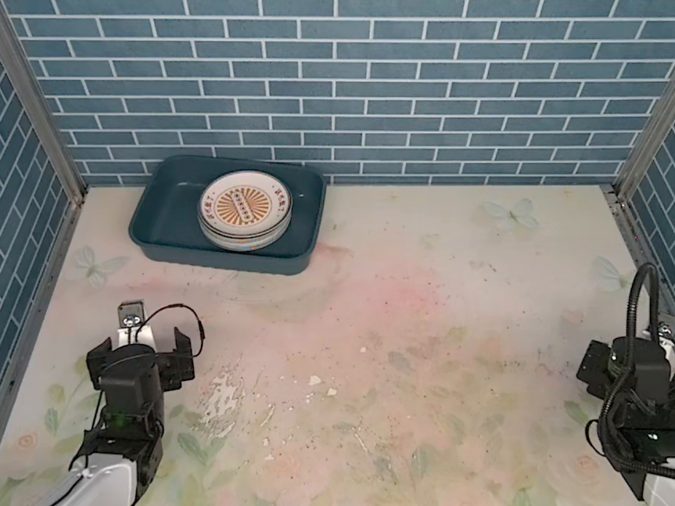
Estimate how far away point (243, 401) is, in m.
0.938
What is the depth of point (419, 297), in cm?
106.7
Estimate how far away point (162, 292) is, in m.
1.080
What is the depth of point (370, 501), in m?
0.834
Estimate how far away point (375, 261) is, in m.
1.122
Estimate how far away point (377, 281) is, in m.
1.099
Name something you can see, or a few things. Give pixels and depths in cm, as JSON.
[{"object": "teal plastic bin", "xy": [167, 233], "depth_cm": 116.3}, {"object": "orange sunburst plate", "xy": [242, 209], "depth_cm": 113.0}]
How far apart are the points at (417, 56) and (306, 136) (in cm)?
28.0
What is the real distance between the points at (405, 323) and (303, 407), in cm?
24.1
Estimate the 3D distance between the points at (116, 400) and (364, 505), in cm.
39.2
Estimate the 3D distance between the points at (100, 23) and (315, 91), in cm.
39.6
